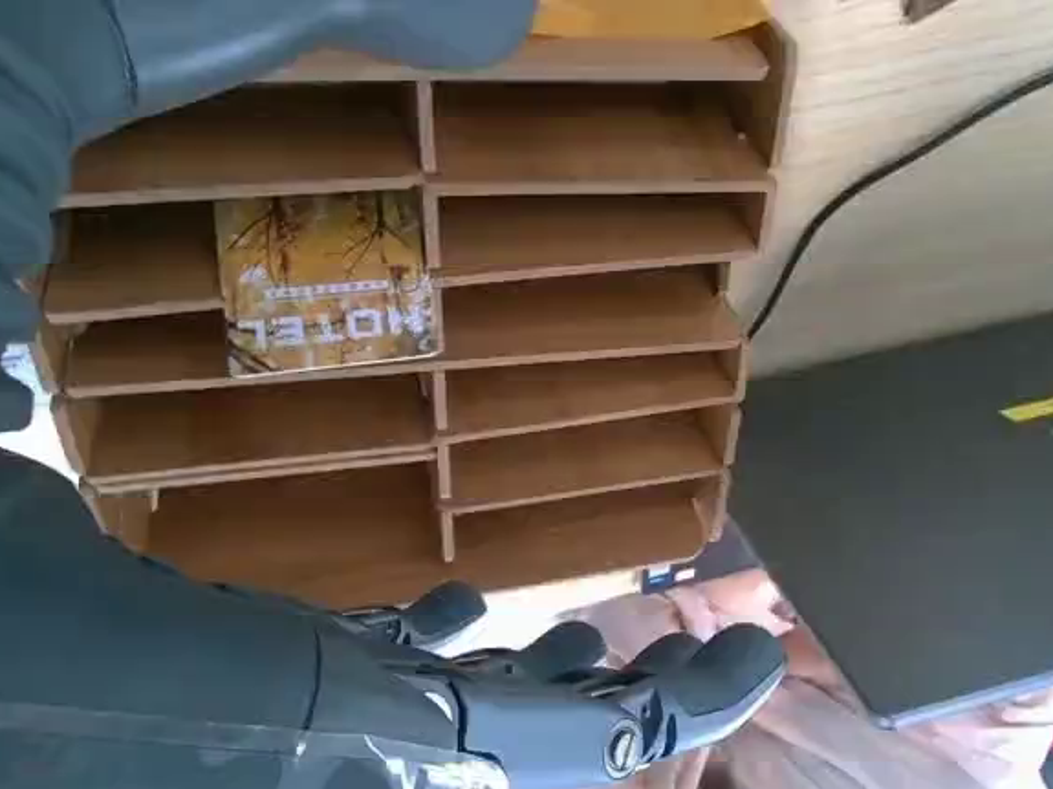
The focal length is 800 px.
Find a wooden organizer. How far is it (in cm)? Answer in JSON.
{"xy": [515, 462], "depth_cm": 27.5}
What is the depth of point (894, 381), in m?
0.417
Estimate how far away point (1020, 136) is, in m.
0.360
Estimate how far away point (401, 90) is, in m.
0.223
